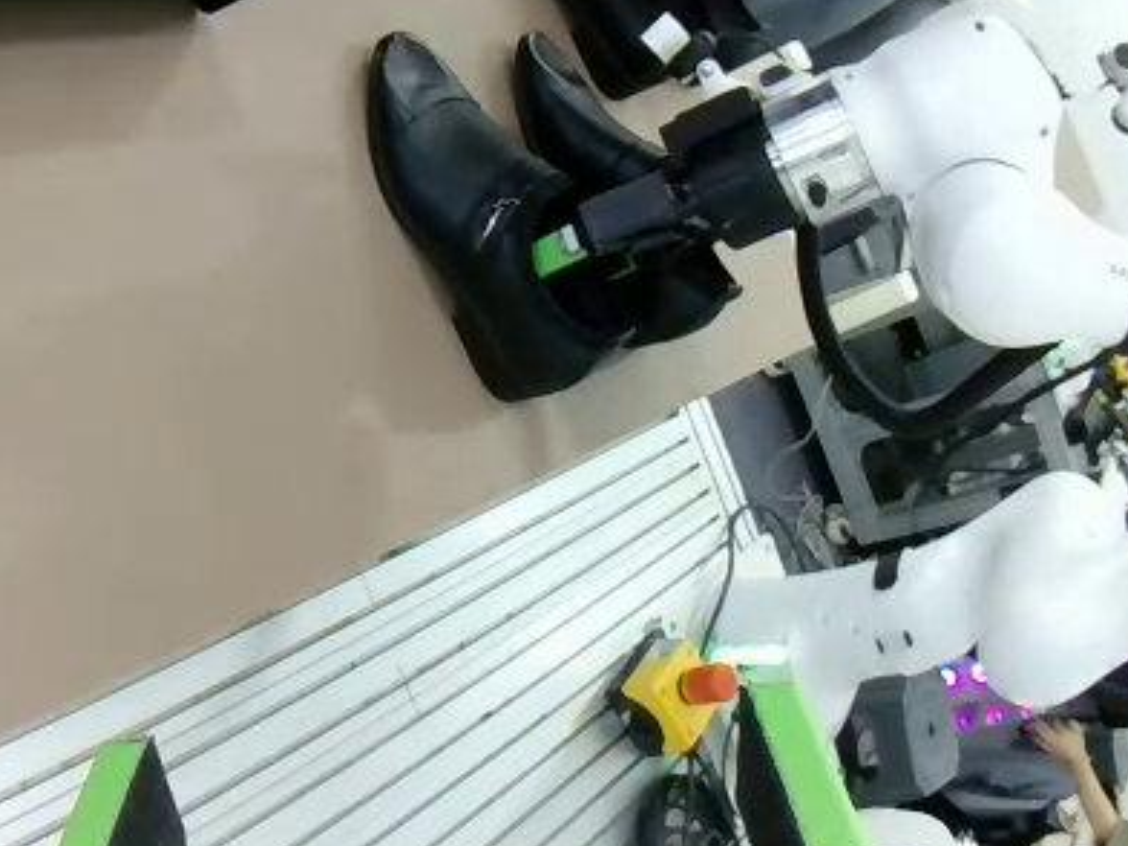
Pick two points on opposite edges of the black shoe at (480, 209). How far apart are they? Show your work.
Physical size: about 10.4 cm
Endpoints: (415, 245), (555, 170)
Apparent size = sqrt((555 - 415)^2 + (245 - 170)^2) = 159 px
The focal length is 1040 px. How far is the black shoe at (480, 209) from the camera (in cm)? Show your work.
Distance from the camera = focal length * physical size / apparent size = 1040 * 10.4 / 159 = 68.0 cm
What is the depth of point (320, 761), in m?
0.701
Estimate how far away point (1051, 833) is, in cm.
227.5
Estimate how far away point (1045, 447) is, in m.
2.356
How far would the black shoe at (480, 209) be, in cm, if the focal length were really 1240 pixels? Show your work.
Distance from the camera = focal length * physical size / apparent size = 1240 * 10.4 / 159 = 81.1 cm
